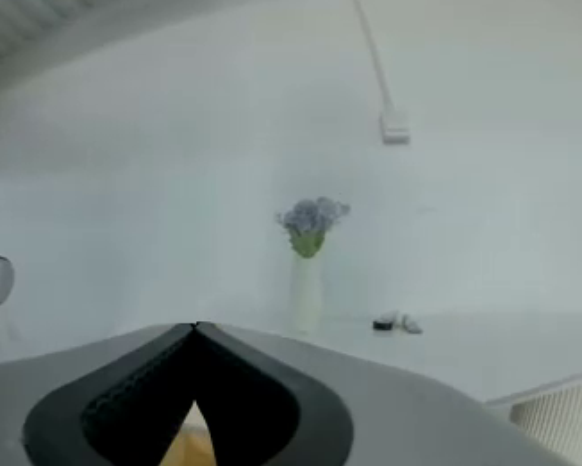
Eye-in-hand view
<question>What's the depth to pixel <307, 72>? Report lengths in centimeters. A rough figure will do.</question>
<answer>94 centimeters</answer>
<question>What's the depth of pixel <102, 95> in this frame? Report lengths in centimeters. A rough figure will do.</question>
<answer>100 centimeters</answer>
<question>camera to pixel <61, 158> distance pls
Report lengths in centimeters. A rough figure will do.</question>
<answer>98 centimeters</answer>
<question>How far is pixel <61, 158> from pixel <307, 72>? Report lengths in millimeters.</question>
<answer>1256 millimeters</answer>
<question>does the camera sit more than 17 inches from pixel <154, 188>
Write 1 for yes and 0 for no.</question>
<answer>1</answer>
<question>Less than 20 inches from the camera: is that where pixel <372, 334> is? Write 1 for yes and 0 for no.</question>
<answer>0</answer>
